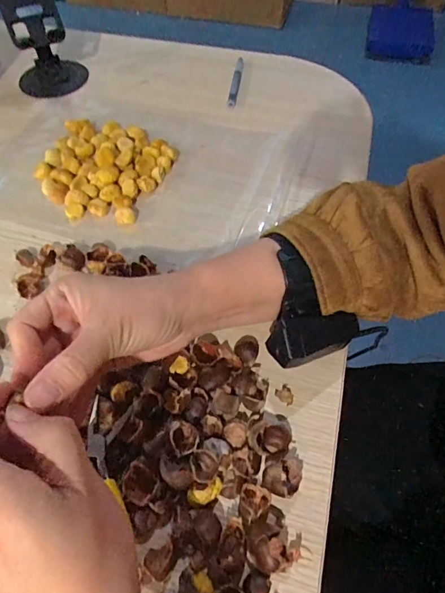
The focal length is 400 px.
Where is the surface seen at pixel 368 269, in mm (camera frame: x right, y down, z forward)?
(111, -21, 307)

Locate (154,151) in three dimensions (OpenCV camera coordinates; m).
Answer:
(-0.079, -0.169, 0.472)

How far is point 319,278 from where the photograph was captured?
0.299 meters

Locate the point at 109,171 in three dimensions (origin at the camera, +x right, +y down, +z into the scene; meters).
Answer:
(-0.123, -0.135, 0.439)

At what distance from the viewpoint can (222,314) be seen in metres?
0.295

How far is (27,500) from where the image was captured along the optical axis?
0.175 meters

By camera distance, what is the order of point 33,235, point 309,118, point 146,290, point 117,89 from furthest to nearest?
point 117,89 → point 309,118 → point 33,235 → point 146,290

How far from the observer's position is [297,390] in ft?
1.060

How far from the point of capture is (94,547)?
0.594ft

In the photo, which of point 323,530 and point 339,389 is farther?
point 339,389

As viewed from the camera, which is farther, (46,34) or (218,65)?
(218,65)

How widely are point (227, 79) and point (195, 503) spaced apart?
0.539 metres

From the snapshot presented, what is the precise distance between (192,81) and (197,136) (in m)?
0.136

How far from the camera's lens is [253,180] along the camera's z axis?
0.461m

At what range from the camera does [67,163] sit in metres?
0.457

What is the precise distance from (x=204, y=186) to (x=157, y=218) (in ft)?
0.221

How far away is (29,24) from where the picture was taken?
0.520 m

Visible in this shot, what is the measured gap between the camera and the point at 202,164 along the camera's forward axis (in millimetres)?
473

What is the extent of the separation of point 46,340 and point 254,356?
15.8 cm

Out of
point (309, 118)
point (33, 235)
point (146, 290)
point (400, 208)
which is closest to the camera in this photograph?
point (146, 290)

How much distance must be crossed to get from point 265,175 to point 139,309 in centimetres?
27.6

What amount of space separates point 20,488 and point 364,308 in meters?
0.256

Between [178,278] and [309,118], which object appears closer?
[178,278]
